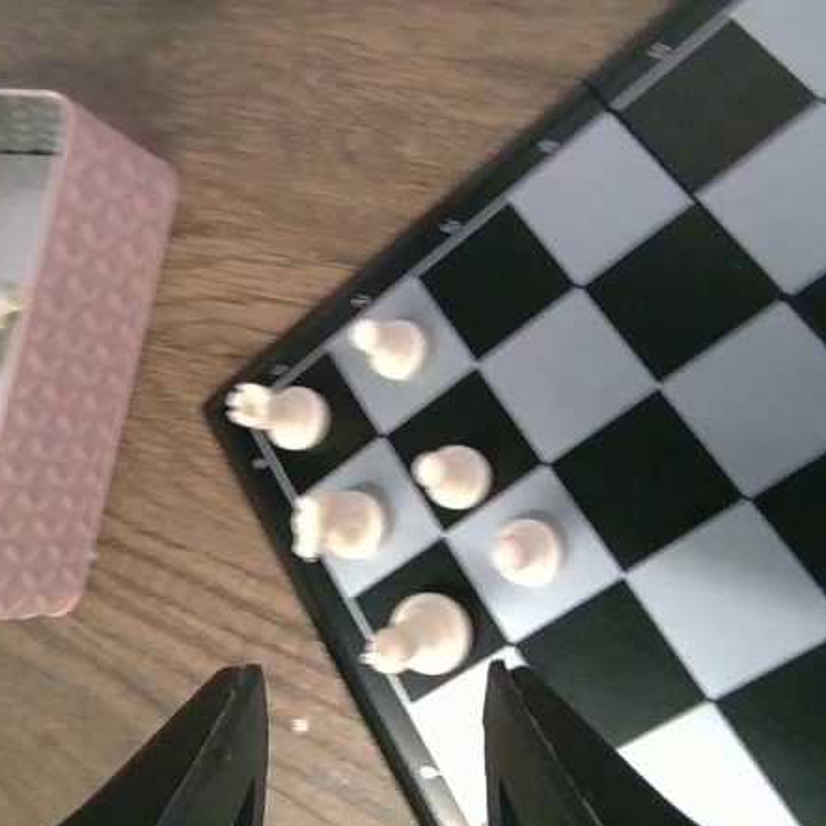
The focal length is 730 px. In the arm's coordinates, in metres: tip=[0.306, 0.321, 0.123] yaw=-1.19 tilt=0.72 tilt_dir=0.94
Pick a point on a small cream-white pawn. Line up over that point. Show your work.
Small cream-white pawn: at (454, 476)
Where the gripper would land: (531, 644)
Offset right in the picture ≈ -0.014 m
Offset up in the picture ≈ 0.039 m
Picture right, in the arm's axes = (cos(yaw), sin(yaw)) = (cos(-1.19), sin(-1.19)) = (0.372, -0.928)
Picture up, in the arm's axes = (-sin(yaw), cos(yaw)) = (0.928, 0.372)
Move = offset right · picture right + offset up · picture up = -0.014 · (0.372, -0.928) + 0.039 · (0.928, 0.372) = (0.031, 0.028) m
Target = tip + move = (0.306, 0.321) + (0.031, 0.028) = (0.337, 0.349) m
Distance to move = √(0.031² + 0.028²) = 0.042 m
Lined up to begin with (within 0.02 m)? 0.042 ≥ 0.02, so no
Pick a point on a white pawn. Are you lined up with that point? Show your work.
White pawn: at (528, 550)
Where the gripper would land: (531, 644)
Offset right in the picture ≈ 0.002 m
Offset up in the picture ≈ 0.022 m
Picture right, in the arm's axes = (cos(yaw), sin(yaw)) = (cos(-1.19), sin(-1.19)) = (0.372, -0.928)
Picture up, in the arm's axes = (-sin(yaw), cos(yaw)) = (0.928, 0.372)
Move = offset right · picture right + offset up · picture up = 0.002 · (0.372, -0.928) + 0.022 · (0.928, 0.372) = (0.021, 0.006) m
Target = tip + move = (0.306, 0.321) + (0.021, 0.006) = (0.327, 0.327) m
Distance to move = √(0.021² + 0.006²) = 0.022 m
Lined up (within 0.02 m)? 0.022 ≥ 0.02, so no
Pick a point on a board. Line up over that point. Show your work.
Board: at (687, 306)
Where the gripper would land: (531, 644)
Offset right in the picture ≈ 0.040 m
Offset up in the picture ≈ 0.078 m
Picture right, in the arm's axes = (cos(yaw), sin(yaw)) = (cos(-1.19), sin(-1.19)) = (0.372, -0.928)
Picture up, in the arm's axes = (-sin(yaw), cos(yaw)) = (0.928, 0.372)
Move = offset right · picture right + offset up · picture up = 0.040 · (0.372, -0.928) + 0.078 · (0.928, 0.372) = (0.087, -0.008) m
Target = tip + move = (0.306, 0.321) + (0.087, -0.008) = (0.393, 0.313) m
Distance to move = √(0.087² + (-0.008)²) = 0.087 m
Lined up to begin with (within 0.02 m)? 0.087 ≥ 0.02, so no
